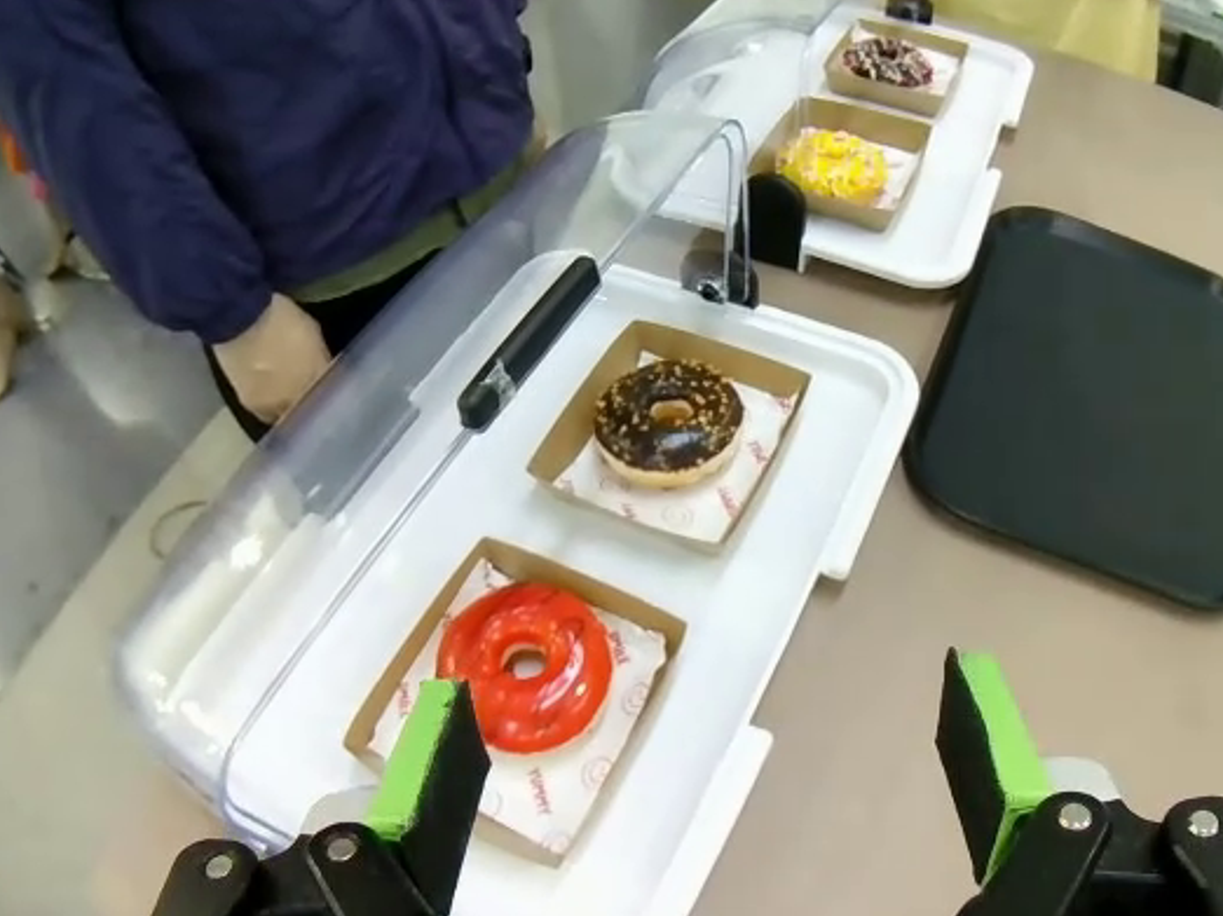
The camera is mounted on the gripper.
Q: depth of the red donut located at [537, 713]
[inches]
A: 15.6 inches
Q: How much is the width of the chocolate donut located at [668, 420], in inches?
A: 3.7 inches
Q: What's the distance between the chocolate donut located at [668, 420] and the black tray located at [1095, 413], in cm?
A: 30.5 centimeters
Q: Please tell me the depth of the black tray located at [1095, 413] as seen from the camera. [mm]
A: 545 millimeters
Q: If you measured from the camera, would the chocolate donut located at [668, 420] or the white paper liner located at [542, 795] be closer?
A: the white paper liner
